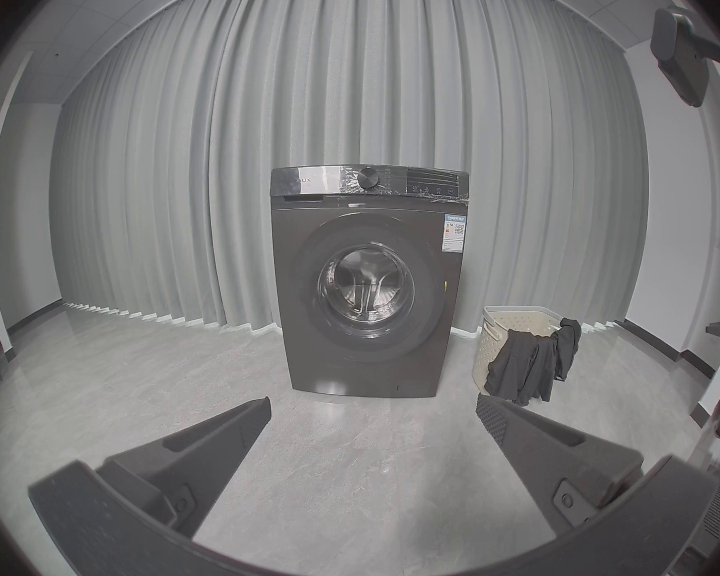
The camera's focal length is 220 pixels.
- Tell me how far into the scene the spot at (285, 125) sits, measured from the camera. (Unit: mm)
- 982 millimeters.
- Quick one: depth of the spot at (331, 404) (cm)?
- 78.0 centimeters.
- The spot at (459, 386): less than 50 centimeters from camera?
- No.
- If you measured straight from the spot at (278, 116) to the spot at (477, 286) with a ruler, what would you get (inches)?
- 58.4 inches.
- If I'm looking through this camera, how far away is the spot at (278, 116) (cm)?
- 93.9 centimeters.
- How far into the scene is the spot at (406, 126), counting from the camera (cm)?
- 94.8 centimeters.
